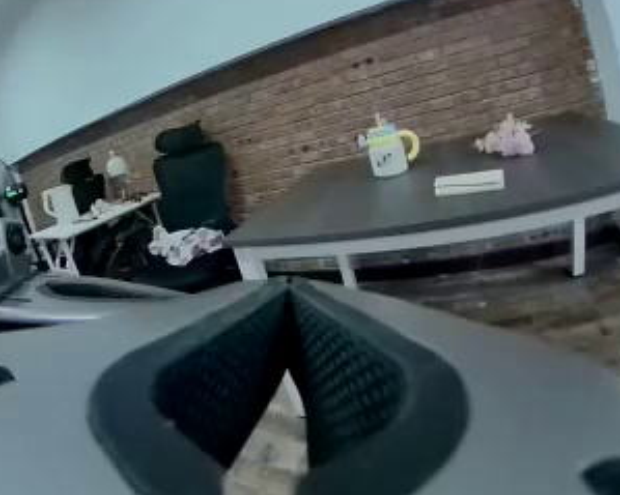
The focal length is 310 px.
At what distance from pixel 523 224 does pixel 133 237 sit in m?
2.07

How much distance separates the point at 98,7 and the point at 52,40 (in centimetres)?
75.2

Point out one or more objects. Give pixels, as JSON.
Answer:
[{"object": "small glasses case", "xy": [469, 183]}]

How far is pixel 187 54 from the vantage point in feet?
4.72

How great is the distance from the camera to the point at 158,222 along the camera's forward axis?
7.014 feet

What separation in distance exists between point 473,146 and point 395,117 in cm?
48.5

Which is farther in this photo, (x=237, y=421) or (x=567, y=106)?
(x=567, y=106)

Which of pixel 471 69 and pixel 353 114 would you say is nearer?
pixel 471 69

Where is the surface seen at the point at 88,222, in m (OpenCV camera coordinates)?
(-1.365, -0.068, 1.717)

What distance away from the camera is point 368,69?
4.331 feet

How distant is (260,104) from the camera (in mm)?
1584

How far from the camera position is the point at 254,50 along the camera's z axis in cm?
132.5

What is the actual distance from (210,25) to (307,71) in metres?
0.60

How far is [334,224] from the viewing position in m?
0.78

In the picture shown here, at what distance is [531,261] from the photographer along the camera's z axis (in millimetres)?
1515

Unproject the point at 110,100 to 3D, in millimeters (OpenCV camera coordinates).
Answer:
(-1429, -951, 1788)

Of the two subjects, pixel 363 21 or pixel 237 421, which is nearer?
pixel 237 421

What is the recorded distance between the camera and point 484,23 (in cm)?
105.4
